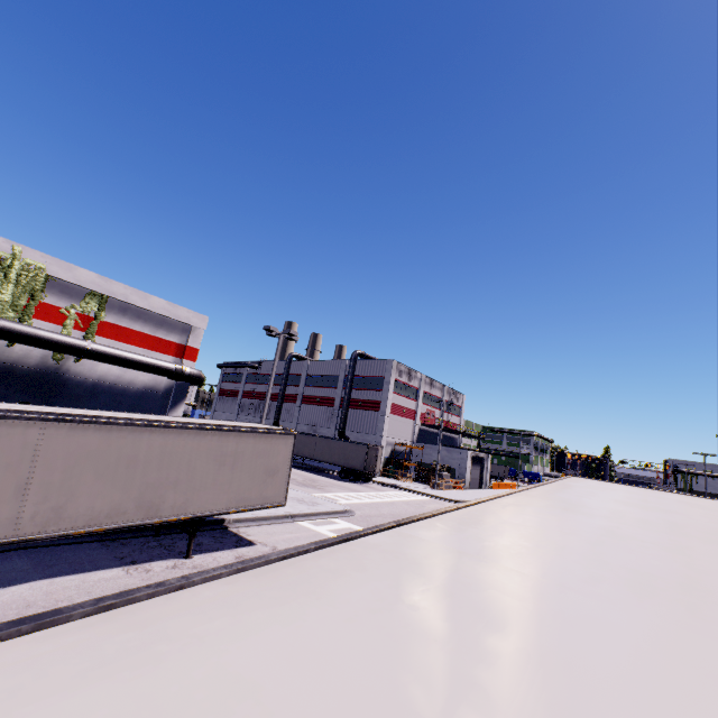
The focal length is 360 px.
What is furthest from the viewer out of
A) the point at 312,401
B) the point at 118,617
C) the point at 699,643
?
the point at 312,401

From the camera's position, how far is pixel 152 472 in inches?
391

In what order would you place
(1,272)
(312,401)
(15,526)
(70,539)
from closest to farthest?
(15,526), (70,539), (1,272), (312,401)

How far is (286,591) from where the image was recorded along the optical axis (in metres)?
1.39

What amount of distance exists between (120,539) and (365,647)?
544 inches

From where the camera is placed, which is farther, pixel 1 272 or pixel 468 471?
pixel 468 471

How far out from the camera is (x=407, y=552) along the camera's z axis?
198 cm

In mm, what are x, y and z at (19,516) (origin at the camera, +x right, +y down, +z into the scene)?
(-7407, 3440, 7836)

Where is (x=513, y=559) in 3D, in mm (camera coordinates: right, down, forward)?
(895, 1161, 2082)

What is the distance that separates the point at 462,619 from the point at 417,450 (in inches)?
2022

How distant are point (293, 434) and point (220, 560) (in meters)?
4.66

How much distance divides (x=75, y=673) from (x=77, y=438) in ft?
32.6

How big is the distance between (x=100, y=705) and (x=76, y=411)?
11.6m

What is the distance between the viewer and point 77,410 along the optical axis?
34.1 ft

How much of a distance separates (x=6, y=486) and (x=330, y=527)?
41.2 feet

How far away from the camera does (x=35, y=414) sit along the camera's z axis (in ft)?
26.5

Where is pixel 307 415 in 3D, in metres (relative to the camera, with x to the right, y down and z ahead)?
(-7.74, 8.59, 54.41)

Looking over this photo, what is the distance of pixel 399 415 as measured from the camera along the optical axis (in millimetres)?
48812

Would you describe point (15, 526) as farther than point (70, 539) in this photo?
No

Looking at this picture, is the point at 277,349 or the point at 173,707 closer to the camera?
the point at 173,707

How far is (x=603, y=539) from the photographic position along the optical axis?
111 inches

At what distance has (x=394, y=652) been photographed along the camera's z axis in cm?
110

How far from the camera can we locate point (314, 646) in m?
1.08
